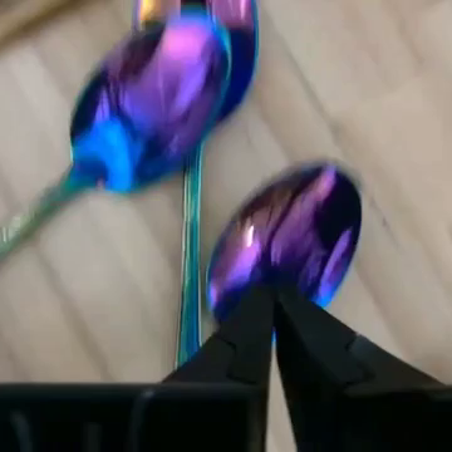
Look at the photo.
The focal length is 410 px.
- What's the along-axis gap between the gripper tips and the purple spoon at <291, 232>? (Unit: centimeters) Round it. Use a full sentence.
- Looking down the gripper's axis, the fingertips are behind the purple spoon at <291, 232> by 2 cm.
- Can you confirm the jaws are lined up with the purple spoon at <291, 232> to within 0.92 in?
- yes
